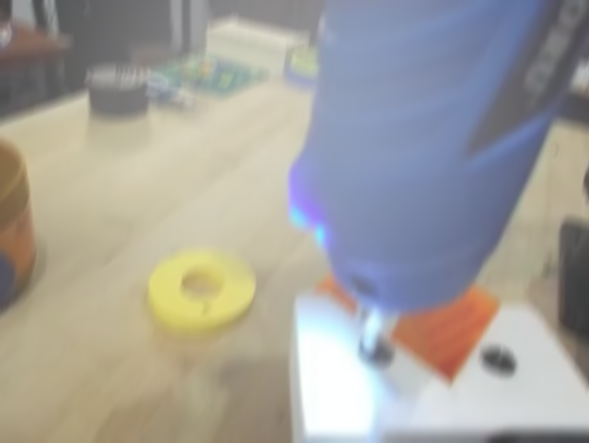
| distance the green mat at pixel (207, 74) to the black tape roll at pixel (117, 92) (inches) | 9.6 |
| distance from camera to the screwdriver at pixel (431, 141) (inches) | 3.6 |
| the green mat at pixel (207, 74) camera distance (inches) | 33.7 |
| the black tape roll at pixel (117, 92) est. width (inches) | 3.2 |
